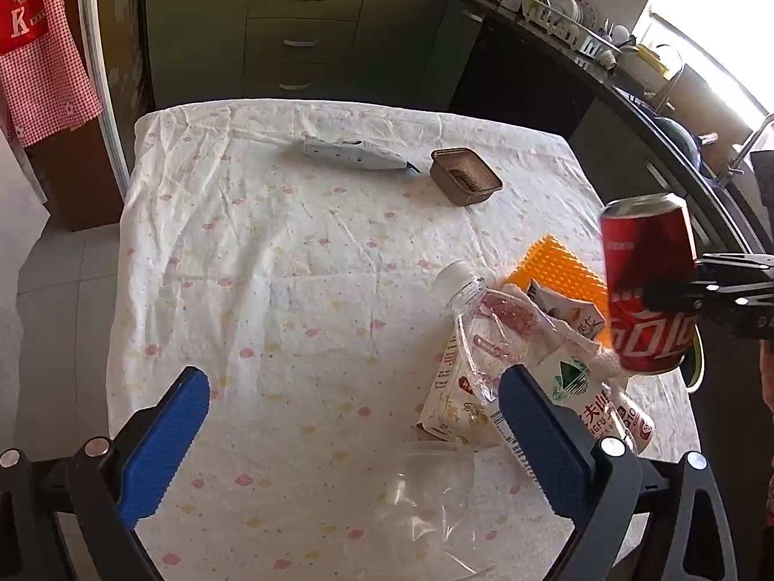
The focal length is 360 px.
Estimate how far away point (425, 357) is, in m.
0.26
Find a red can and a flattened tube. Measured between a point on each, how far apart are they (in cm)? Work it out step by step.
Red can: pixel (647, 286), depth ≈ 16.1 cm
Flattened tube: pixel (359, 156), depth ≈ 34.4 cm
Offset in the image plane ≈ 21.1 cm
Depth offset = 34.4 - 16.1 = 18.3 cm
Total distance = √(offset in the image plane² + depth offset²) = √(21.1² + 18.3²) = 27.9 cm
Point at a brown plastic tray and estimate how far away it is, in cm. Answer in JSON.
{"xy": [466, 177], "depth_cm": 36.7}
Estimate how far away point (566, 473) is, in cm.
6.3
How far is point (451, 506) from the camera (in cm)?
19.6
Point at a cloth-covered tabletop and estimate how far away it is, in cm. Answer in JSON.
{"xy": [295, 298], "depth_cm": 26.3}
